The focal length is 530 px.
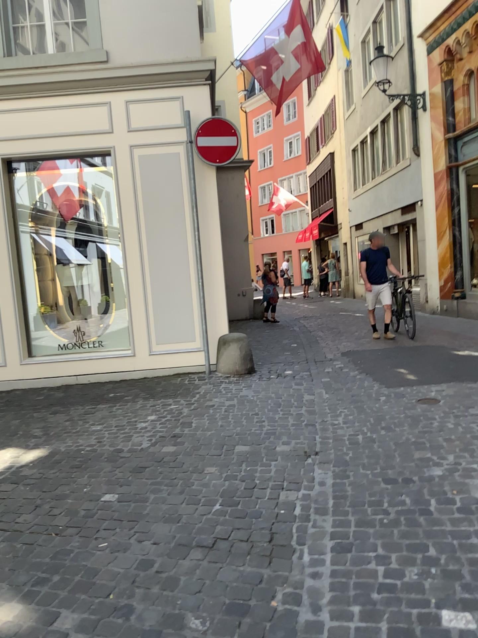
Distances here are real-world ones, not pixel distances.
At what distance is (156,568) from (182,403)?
262 cm

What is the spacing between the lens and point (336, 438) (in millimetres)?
3898

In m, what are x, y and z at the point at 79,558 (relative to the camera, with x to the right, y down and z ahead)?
(-0.76, 1.15, 2.51)

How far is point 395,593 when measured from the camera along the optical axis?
2107 millimetres

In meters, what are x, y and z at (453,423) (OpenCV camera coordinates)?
(1.57, 0.78, 3.88)

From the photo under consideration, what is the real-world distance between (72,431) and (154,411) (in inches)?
29.2

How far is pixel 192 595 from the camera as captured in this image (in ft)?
7.19

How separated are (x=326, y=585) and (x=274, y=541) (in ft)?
1.39

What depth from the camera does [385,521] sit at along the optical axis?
2.66m

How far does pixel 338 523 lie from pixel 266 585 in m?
0.61

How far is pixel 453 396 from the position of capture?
4.50m

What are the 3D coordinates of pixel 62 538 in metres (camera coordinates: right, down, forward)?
(-0.91, 1.14, 2.71)

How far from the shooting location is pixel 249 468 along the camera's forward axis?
3.46 meters

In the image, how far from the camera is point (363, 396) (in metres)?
4.90

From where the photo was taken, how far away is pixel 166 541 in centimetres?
263

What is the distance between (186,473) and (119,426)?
1.22 meters

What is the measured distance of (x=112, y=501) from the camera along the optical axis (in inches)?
122
